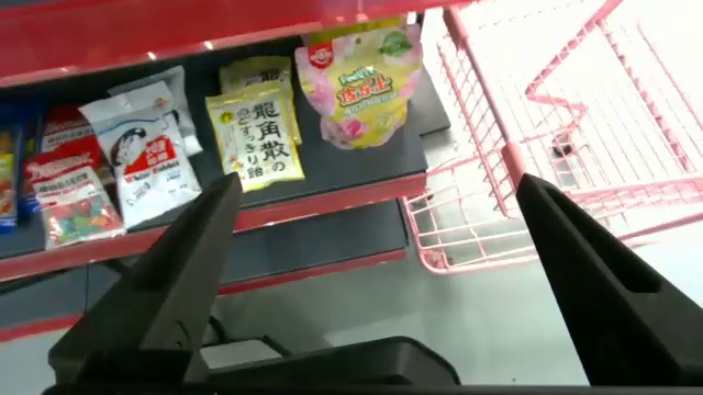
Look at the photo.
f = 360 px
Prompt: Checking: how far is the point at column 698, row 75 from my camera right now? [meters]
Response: 1.240 m

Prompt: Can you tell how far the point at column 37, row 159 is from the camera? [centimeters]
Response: 58.5 cm

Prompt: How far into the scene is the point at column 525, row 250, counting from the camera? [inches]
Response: 39.8 in

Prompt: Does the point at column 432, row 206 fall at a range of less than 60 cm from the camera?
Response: Nope

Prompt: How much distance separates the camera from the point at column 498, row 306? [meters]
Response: 1.024 m

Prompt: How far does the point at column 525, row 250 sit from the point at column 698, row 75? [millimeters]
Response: 944 mm

